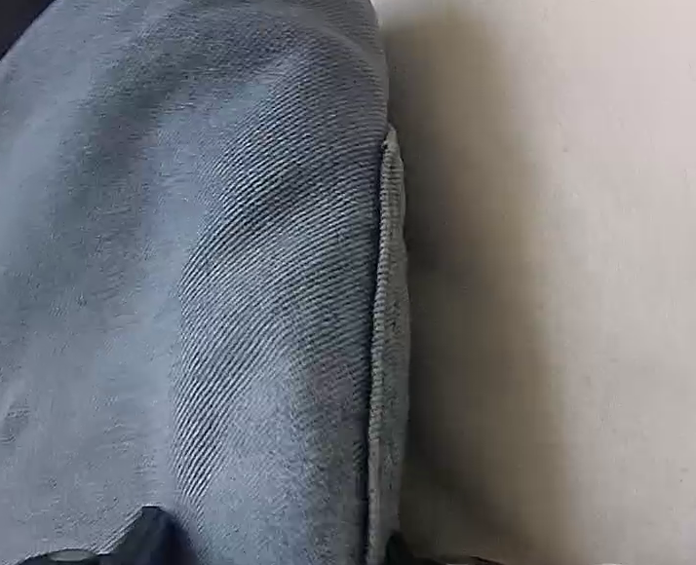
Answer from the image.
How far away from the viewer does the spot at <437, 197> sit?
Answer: About 6.3 inches.
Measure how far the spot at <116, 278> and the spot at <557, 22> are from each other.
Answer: About 4.1 inches.
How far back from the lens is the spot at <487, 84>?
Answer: About 6.1 inches.
